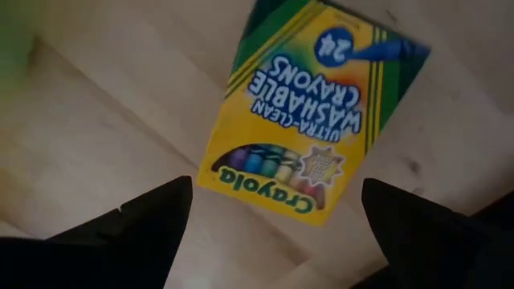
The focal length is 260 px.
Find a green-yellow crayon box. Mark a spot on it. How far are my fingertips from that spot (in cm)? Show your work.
Where the fingertips would meet: pixel (283, 192), depth: about 11.0 cm
Green-yellow crayon box: pixel (312, 112), depth: about 11.4 cm
Forward = object depth - fingertip depth = 11.4 - 11.0 = 0.4 cm
Right of the fingertips: about 1.4 cm
Down from the fingertips: about -3.4 cm
Straight-line distance = sqrt(forward^2 + right^2 + down^2) = sqrt(0.4^2 + 1.4^2 + (-3.4)^2) = 3.7 cm
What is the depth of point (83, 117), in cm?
14.9
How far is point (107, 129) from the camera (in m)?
0.151
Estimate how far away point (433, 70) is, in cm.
12.7
